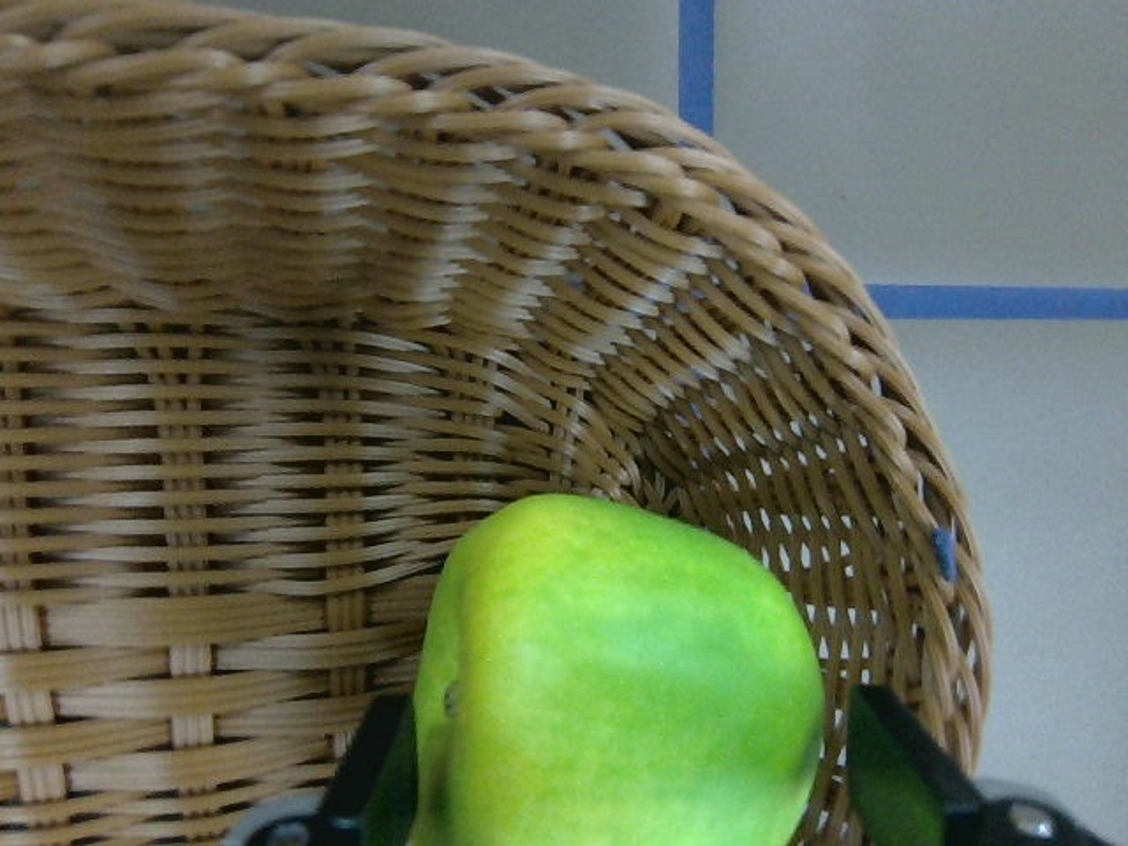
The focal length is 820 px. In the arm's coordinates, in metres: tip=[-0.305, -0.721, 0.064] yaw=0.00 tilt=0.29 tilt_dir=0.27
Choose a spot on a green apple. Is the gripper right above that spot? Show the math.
Green apple: at (621, 686)
Going straight down, the gripper lands at: (627, 718)
Error right in the image ≈ -0.007 m
Error up in the image ≈ 0.013 m
Image right, in the arm's axes = (cos(yaw), sin(yaw)) = (cos(0.00), sin(0.00)) = (1.000, 0.000)
Image up, in the arm's axes = (-sin(yaw), cos(yaw)) = (0.000, 1.000)
Move = error right × image right + error up × image up = -0.007 × (1.000, 0.000) + 0.013 × (0.000, 1.000) = (-0.007, 0.013) m
Target = tip + move = (-0.305, -0.721) + (-0.007, 0.013) = (-0.312, -0.708) m
Length of the move = √((-0.007)² + 0.013²) = 0.015 m
Lined up (within 0.02 m)? 0.015 < 0.02, so yes
